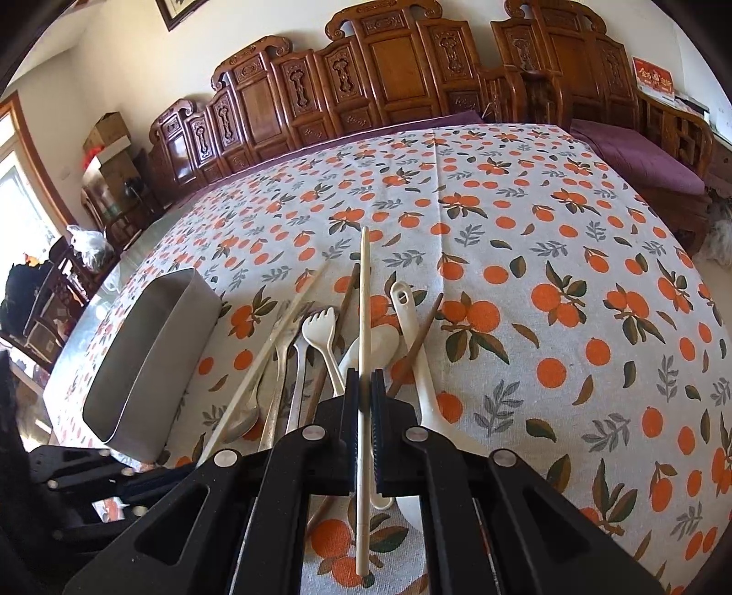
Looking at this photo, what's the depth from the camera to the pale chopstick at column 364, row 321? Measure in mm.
150 millimeters
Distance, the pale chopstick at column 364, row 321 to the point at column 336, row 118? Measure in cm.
126.9 centimeters
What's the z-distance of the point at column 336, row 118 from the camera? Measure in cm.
106.5 centimeters
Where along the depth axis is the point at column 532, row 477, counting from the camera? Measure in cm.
5.6 centimeters
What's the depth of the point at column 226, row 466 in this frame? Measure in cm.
6.1 centimeters
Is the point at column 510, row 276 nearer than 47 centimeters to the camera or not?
yep
